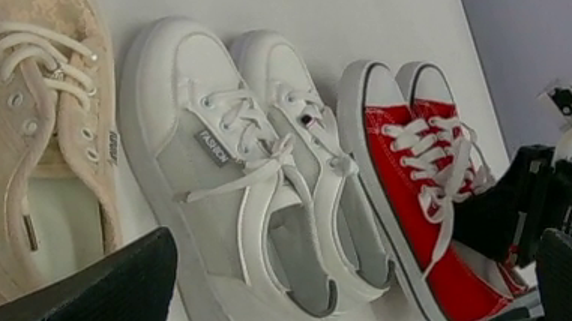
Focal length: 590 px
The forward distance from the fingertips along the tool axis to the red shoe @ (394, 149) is 25 cm.
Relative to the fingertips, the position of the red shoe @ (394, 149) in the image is higher.
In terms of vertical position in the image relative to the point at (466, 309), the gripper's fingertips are further up.
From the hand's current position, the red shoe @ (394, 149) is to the right.
